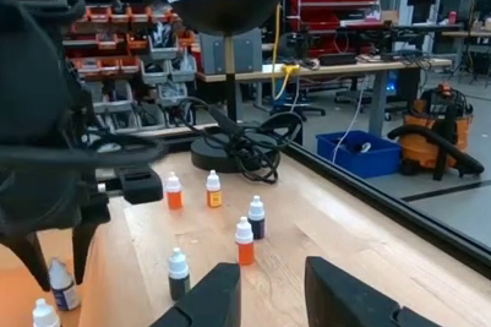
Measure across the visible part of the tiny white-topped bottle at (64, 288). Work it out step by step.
True size ≈ 4.9 cm
Opposite edges: (54, 257), (71, 309)
Size in pixels = √((71 - 54)² + (309 - 257)²) = 55 px
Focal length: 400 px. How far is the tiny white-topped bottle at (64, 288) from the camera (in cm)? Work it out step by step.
Distance = focal length · true size / size in pixels = 400 · 4.9 / 55 = 35.6 cm
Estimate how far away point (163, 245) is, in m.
0.436
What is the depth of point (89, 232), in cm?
32.5
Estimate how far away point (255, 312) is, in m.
0.329
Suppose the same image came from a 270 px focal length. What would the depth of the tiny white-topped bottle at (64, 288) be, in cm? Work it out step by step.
Distance = focal length · true size / size in pixels = 270 · 4.9 / 55 = 24.1 cm
